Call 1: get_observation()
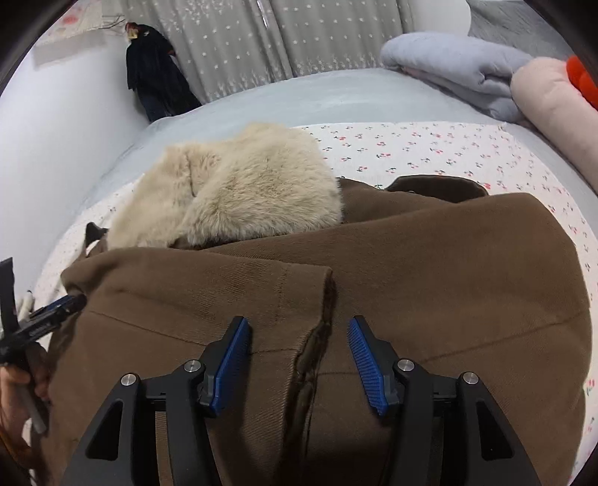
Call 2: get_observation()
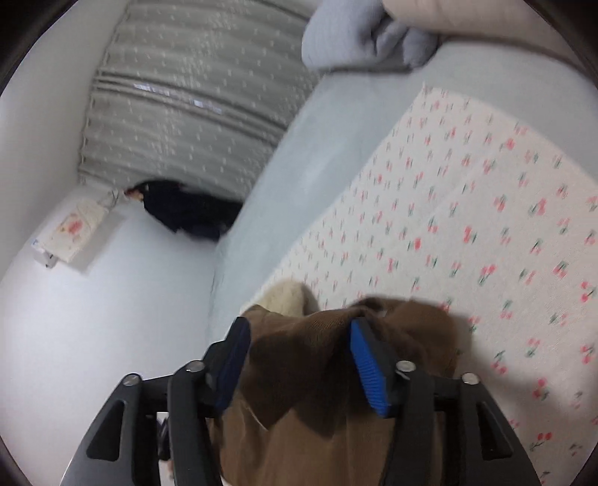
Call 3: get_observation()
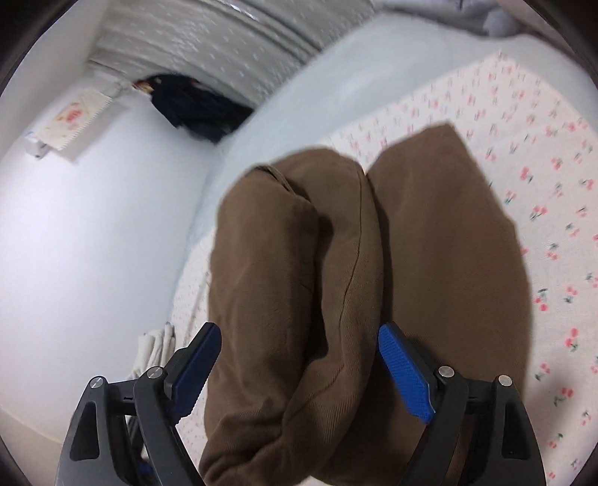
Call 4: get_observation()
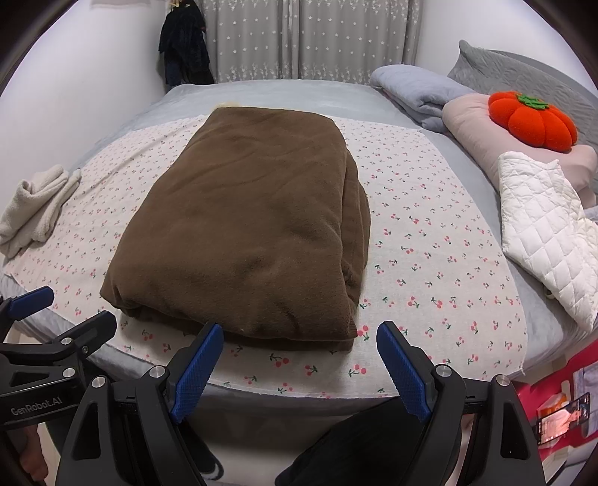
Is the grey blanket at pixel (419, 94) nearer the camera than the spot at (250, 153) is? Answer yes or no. no
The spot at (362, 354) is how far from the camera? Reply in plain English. 0.216 m from the camera.
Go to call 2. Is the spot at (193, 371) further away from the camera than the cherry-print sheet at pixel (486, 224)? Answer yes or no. no
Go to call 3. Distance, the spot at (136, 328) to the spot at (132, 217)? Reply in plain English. Close to 0.810 m.
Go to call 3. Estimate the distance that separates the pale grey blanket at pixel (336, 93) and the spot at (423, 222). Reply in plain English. ~0.496 m
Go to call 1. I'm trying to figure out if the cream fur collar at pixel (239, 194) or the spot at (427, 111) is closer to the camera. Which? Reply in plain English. The nearer one is the cream fur collar at pixel (239, 194).
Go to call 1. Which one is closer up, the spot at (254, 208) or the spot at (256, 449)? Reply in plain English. That's the spot at (256, 449).
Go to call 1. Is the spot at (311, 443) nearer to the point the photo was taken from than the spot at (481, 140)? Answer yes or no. yes
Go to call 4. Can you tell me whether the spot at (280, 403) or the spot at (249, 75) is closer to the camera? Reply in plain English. It looks like the spot at (280, 403) is nearer.
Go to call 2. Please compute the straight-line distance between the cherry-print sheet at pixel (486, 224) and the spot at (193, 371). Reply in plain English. Roughly 0.234 m in a straight line.
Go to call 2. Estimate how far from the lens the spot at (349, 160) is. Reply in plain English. About 0.424 m from the camera.
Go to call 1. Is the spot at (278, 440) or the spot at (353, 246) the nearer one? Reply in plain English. Should be the spot at (278, 440).
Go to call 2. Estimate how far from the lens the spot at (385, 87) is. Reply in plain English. Looks like 0.377 m.
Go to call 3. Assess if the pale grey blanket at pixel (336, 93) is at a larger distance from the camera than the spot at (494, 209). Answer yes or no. yes
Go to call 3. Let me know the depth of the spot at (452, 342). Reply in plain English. Looks like 0.107 m.
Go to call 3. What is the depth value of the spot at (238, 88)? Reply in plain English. Close to 1.650 m.
